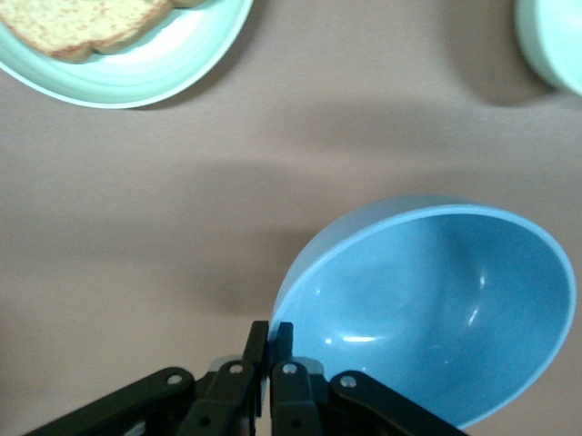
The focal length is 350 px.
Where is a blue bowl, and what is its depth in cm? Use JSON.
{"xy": [437, 295], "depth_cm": 19.6}
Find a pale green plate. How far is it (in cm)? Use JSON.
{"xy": [178, 52], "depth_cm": 23.5}
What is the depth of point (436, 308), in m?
0.197
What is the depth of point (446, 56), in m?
0.247
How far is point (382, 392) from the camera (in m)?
0.105
